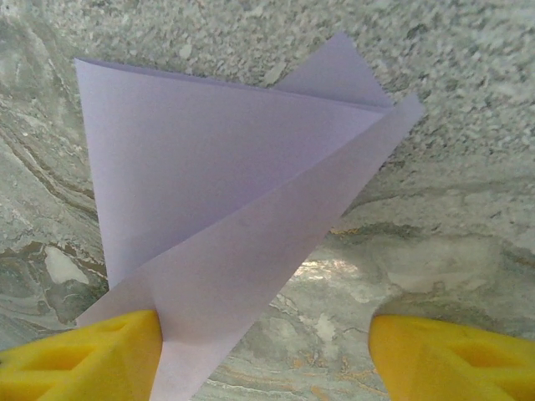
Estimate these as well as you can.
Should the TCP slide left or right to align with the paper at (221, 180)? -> Left.
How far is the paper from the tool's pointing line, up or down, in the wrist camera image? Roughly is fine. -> Just 0.04 m up.
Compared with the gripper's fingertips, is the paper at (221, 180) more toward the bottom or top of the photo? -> The paper at (221, 180) is nearer the top of the photo than the gripper's fingertips.
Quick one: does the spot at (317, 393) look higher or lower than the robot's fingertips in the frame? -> The spot at (317, 393) is lower in the frame.
